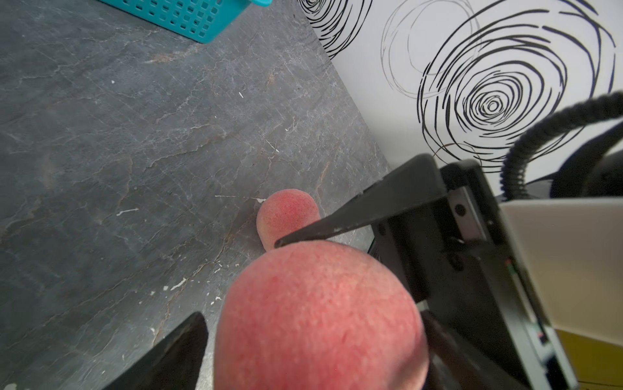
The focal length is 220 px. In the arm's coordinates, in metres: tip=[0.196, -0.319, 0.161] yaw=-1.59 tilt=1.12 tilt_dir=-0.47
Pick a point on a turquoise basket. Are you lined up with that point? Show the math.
Turquoise basket: pixel (198, 19)
Going straight down, the gripper lands at: (309, 320)
Gap right in the picture: about -0.078 m
Gap up in the picture: about 0.294 m
Picture right, in the arm's axes = (cos(yaw), sin(yaw)) = (cos(-1.59), sin(-1.59)) = (-0.019, -1.000)
Picture up, in the arm's axes = (-sin(yaw), cos(yaw)) = (1.000, -0.019)
Move = gap right * picture right + gap up * picture up = -0.078 * (-0.019, -1.000) + 0.294 * (1.000, -0.019) = (0.295, 0.072) m
New position = tip + move = (0.196, -0.319) + (0.295, 0.072) = (0.491, -0.247) m
Distance to move = sqrt(0.295^2 + 0.072^2) = 0.304 m
Lined up (within 0.02 m)? 0.304 >= 0.02, so no
